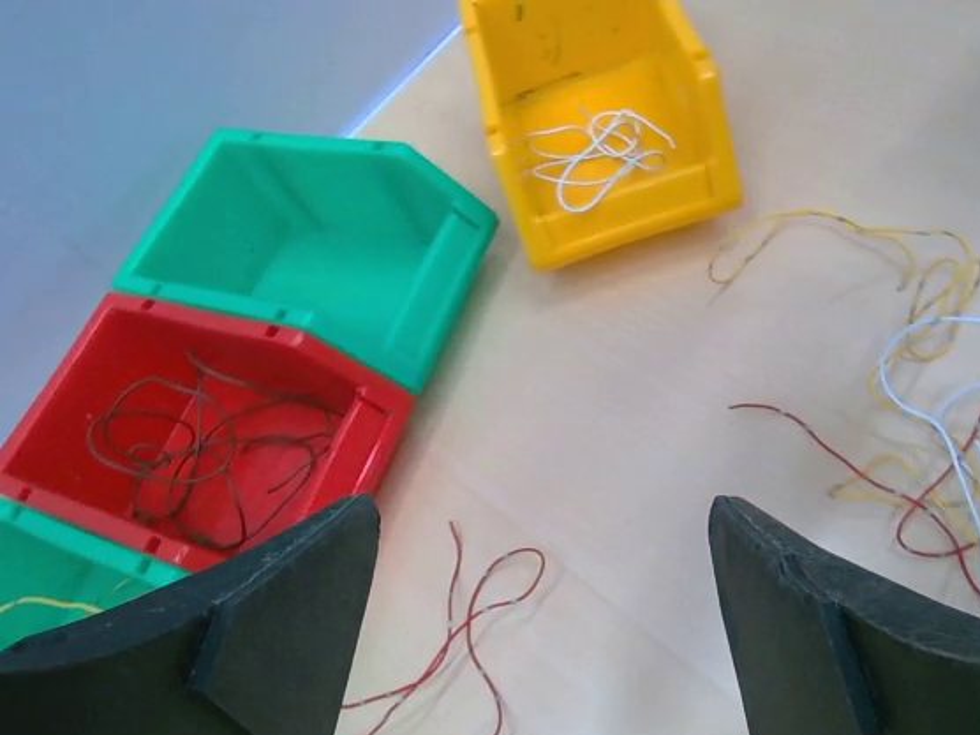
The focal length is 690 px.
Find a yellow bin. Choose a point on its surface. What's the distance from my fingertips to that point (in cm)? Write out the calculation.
Where the fingertips would meet: pixel (542, 508), depth ~ 14.9 cm
Yellow bin: pixel (557, 62), depth ~ 45.4 cm
Forward = object depth - fingertip depth = 45.4 - 14.9 = 30.5 cm
Right of the fingertips ~ -0.2 cm
Down from the fingertips ~ -26.1 cm
Distance = sqrt(forward**2 + right**2 + down**2) = sqrt(30.5**2 + (-0.2)**2 + (-26.1)**2) = 40.1 cm
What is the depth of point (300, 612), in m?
0.107
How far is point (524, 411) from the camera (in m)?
0.376
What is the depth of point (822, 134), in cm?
40.4
